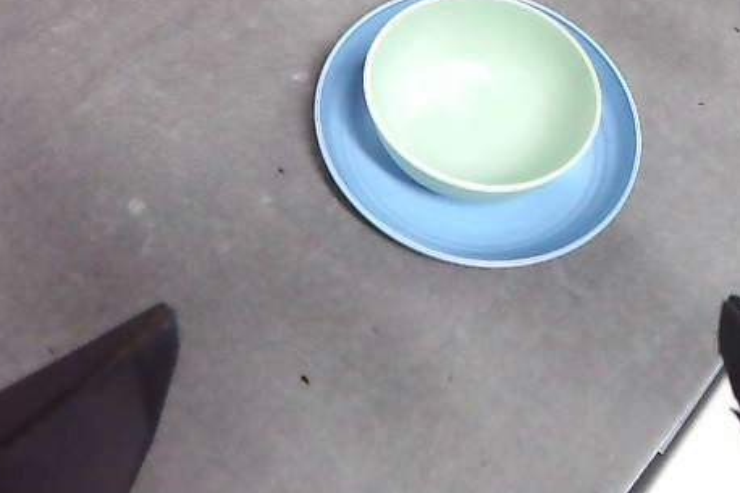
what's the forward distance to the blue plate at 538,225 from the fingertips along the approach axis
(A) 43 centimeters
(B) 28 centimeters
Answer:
B
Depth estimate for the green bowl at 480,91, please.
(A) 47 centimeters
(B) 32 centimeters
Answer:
A
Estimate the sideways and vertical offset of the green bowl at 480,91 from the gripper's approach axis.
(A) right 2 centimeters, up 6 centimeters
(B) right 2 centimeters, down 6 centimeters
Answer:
B
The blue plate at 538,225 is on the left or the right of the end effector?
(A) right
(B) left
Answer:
A
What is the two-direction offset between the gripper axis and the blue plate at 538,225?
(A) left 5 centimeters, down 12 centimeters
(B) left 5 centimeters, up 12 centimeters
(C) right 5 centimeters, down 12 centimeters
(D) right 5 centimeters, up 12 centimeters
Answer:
C
